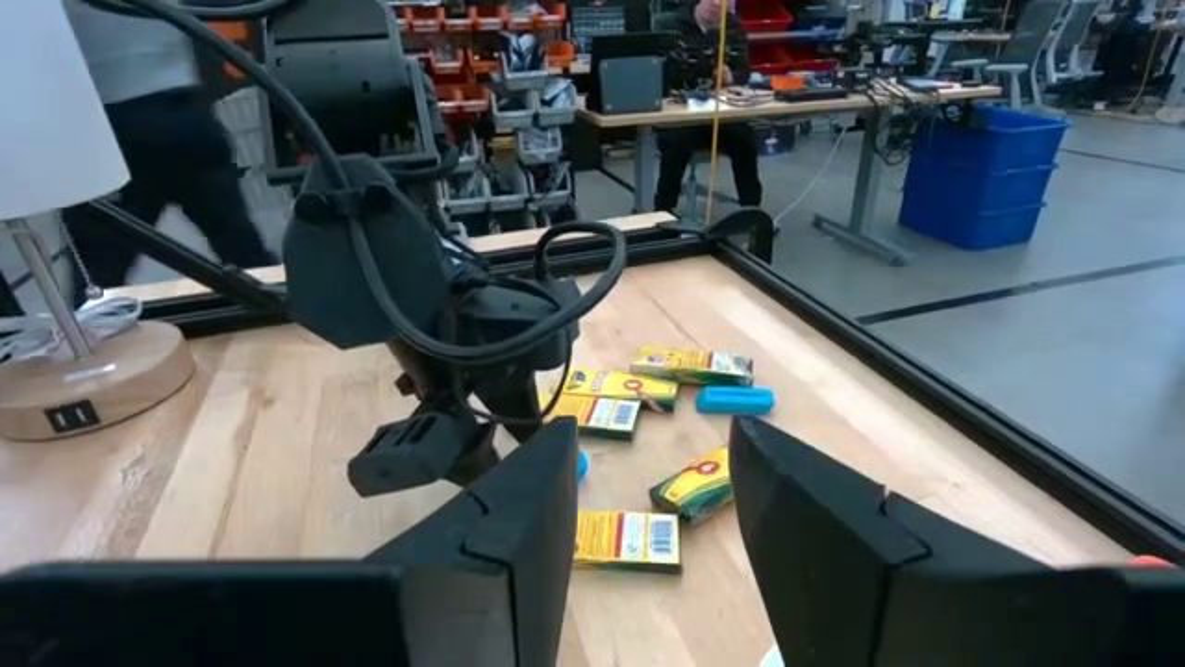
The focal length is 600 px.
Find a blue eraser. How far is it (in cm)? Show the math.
Pixel: (723, 399)
Edges: (697, 400), (773, 400)
Size in pixels = 773 - 697 = 76 px
Real size: about 5.6 cm
Depth = focal length * real size / size in pixels = 600 * 5.6 / 76 = 44.2 cm
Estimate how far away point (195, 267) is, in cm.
56.3
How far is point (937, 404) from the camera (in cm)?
43.9
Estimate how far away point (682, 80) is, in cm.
238.6
